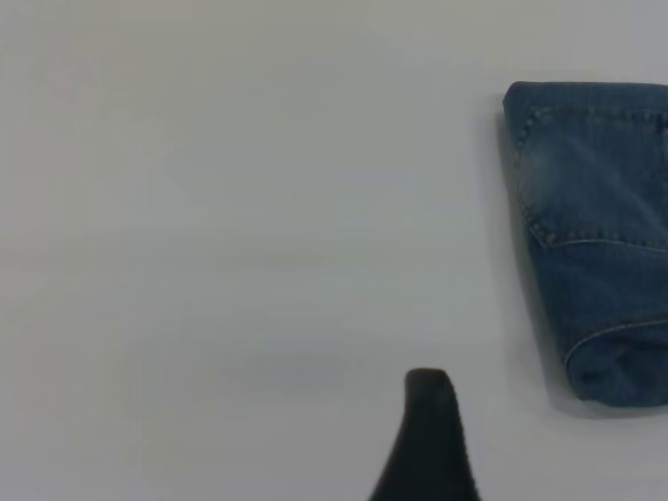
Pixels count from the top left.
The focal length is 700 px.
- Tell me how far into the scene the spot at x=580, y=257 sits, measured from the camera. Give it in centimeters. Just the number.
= 48.2
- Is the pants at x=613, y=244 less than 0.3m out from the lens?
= No.
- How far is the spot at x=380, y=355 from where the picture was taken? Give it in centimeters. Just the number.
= 45.7
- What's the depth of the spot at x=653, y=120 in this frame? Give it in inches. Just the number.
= 20.8
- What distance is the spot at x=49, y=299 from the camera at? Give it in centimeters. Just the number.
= 46.2
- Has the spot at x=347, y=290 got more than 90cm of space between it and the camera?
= No.
